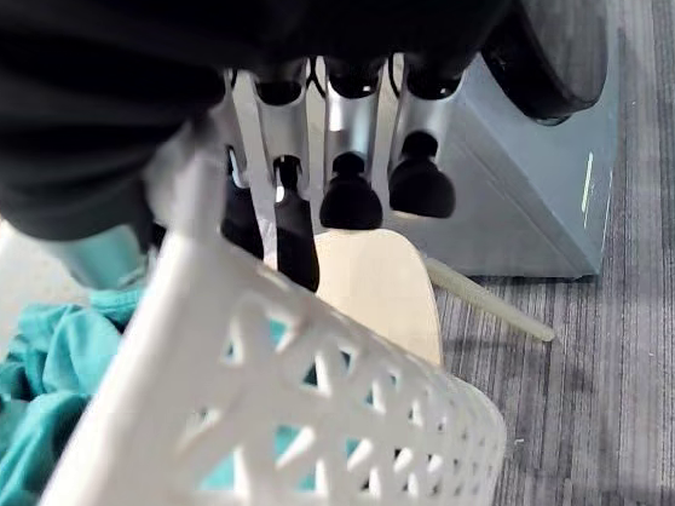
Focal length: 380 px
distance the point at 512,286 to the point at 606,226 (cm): 17.0
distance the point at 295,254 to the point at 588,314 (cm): 61.4
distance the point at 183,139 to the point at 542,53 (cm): 38.1
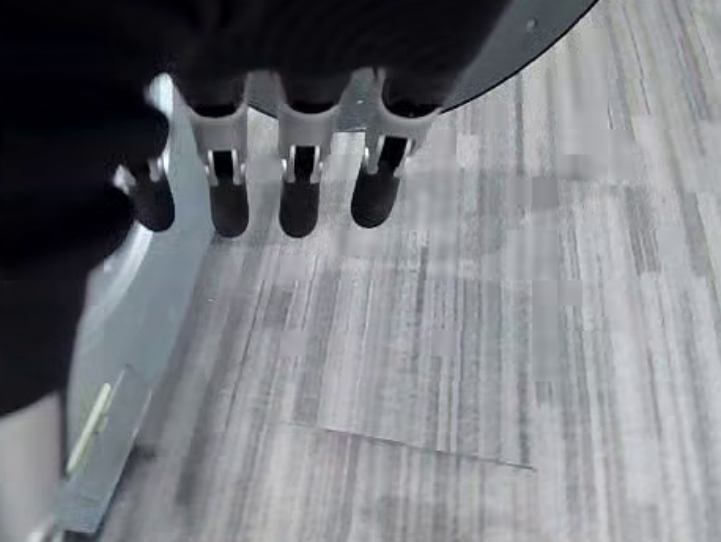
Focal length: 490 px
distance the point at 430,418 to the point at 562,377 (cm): 17.5
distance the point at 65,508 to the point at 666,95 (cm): 109.6
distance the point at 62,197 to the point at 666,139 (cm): 100.6
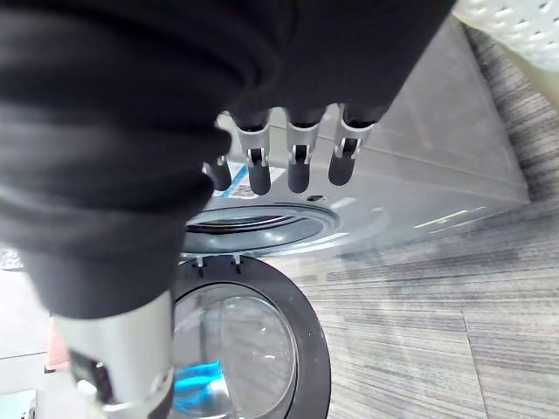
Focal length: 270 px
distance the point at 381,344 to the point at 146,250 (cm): 87.8
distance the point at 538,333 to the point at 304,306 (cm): 39.9
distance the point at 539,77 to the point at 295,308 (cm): 43.9
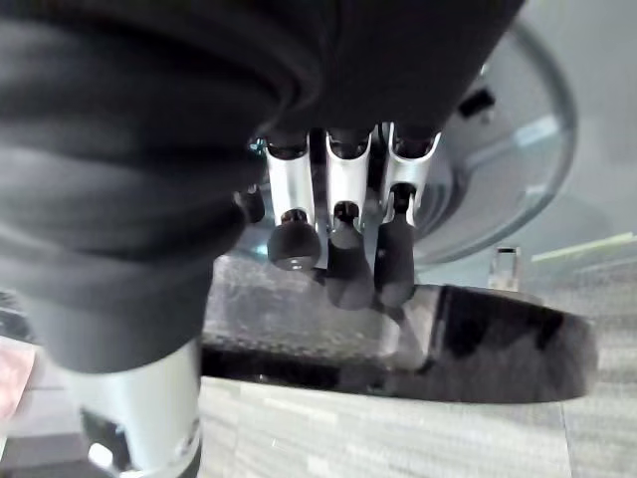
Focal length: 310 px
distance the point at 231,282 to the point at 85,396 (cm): 6.2
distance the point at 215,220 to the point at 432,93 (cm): 6.0
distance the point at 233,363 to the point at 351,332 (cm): 4.8
